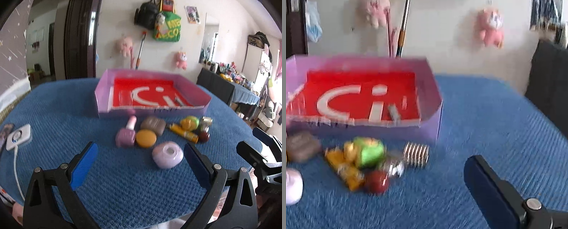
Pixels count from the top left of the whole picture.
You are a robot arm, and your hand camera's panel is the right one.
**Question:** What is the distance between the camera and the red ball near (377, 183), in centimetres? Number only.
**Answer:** 21.5

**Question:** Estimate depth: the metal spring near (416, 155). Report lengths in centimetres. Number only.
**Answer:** 26.1

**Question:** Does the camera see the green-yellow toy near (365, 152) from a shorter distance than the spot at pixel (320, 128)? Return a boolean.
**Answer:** True

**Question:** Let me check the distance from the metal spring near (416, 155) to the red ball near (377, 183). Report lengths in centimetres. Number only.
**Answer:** 6.3

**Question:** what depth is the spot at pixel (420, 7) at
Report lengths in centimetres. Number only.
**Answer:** 120.8

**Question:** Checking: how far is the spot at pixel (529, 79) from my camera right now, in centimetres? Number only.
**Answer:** 148.5

